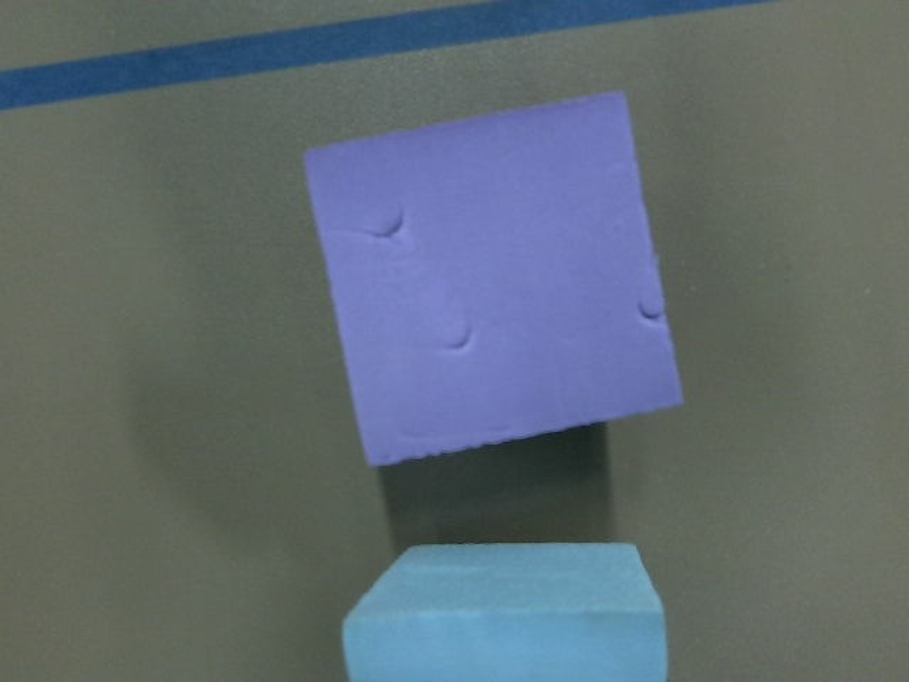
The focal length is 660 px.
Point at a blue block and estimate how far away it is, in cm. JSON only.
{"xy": [459, 611], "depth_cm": 11.7}
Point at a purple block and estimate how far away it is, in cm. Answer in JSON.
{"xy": [493, 276], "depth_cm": 12.2}
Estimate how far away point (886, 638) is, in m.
0.191
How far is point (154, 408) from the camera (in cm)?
18.1
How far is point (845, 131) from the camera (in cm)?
18.3
